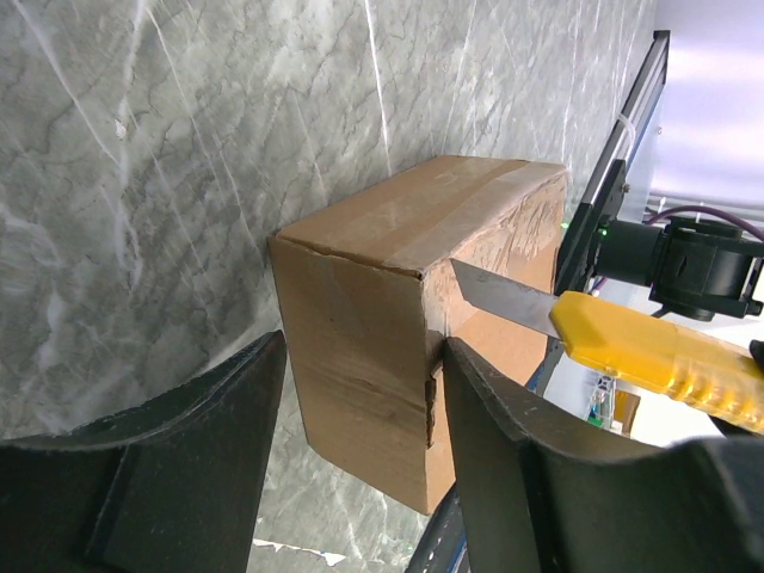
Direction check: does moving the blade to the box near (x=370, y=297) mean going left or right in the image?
left
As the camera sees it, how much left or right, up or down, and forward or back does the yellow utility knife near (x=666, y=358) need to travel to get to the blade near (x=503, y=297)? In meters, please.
0.032 to the left, 0.013 up, 0.019 forward
